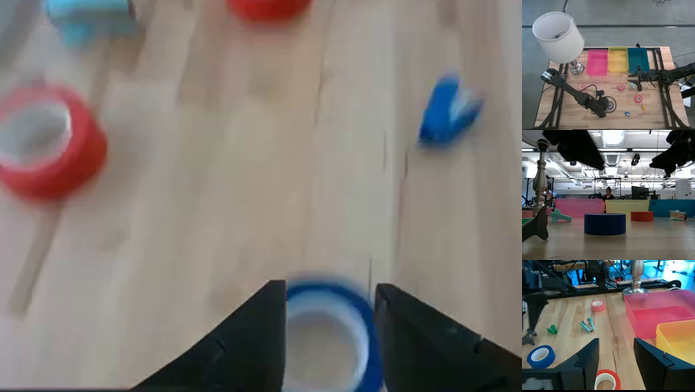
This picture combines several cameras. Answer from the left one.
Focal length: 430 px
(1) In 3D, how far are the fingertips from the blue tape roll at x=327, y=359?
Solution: 97 millimetres, roughly.
